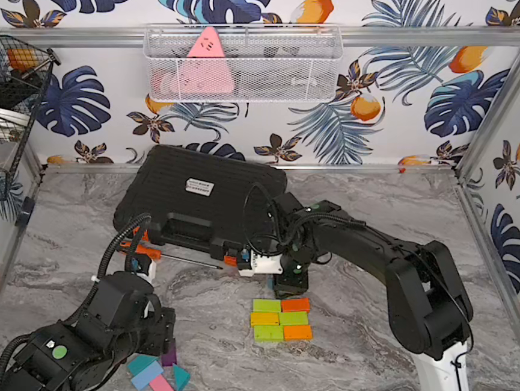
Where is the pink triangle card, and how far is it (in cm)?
(205, 63), 94.0 cm
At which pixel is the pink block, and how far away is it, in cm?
(164, 390), 85.7 cm
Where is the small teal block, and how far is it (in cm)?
(181, 379), 86.1 cm
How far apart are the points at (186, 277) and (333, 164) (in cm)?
56.0
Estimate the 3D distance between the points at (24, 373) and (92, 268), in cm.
56.7
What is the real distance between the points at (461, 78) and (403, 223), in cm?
36.5
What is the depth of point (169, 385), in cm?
86.5
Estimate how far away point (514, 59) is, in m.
1.011
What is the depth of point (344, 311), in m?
0.973
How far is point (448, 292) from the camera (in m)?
0.588
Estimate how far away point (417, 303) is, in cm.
56.7
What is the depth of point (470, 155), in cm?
120.1
